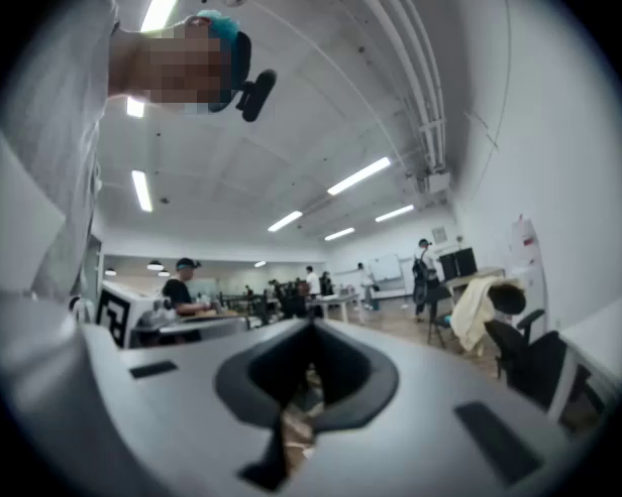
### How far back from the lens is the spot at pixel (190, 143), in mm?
Somewhere near 2079mm.

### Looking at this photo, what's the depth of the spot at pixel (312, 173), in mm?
Maybe 3446mm.

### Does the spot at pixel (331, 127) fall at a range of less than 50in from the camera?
No

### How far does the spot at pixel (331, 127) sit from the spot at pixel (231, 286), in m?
It comes to 5.704m.

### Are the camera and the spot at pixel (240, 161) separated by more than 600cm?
No

